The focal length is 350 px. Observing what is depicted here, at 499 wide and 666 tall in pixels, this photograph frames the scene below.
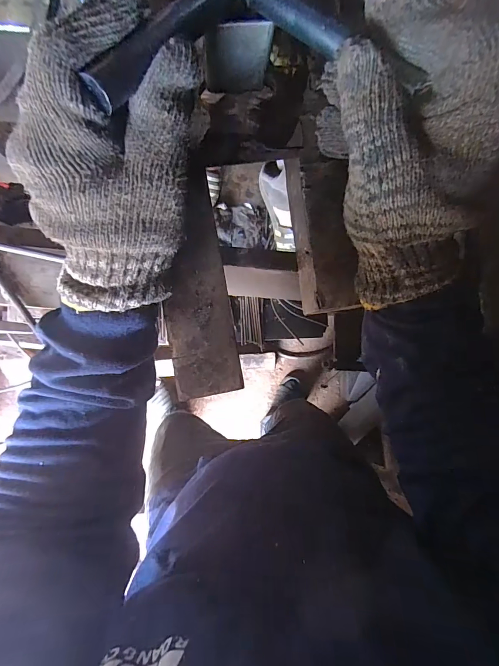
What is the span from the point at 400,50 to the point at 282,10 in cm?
6.8

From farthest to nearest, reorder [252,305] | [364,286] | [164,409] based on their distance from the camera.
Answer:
[164,409] > [252,305] > [364,286]

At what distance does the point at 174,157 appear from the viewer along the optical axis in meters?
0.18

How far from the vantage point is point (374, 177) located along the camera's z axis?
7.13 inches

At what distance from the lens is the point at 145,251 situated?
19.5 cm

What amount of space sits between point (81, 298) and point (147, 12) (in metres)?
0.14

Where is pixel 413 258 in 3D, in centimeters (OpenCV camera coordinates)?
(9.9, -4.5, 21.0)

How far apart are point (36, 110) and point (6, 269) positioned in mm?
175

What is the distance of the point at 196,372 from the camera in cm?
25.6

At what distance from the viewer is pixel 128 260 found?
0.20 meters

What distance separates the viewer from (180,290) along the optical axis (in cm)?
25.7

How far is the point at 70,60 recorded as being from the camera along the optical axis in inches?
5.66

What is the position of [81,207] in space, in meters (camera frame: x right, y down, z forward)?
(-0.082, -0.062, 0.171)

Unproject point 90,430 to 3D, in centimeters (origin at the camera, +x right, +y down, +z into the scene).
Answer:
(-10.7, 6.6, 23.5)

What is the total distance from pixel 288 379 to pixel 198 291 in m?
1.04

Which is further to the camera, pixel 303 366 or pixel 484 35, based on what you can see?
pixel 303 366

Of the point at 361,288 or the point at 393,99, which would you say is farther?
the point at 361,288

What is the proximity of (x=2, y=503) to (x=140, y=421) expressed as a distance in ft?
0.33

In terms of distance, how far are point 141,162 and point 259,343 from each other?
2.327ft

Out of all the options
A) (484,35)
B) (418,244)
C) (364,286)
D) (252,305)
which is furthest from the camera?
(252,305)

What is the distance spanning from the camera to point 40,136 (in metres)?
0.15

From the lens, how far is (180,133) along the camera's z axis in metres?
0.17

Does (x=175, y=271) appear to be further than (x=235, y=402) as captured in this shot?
No
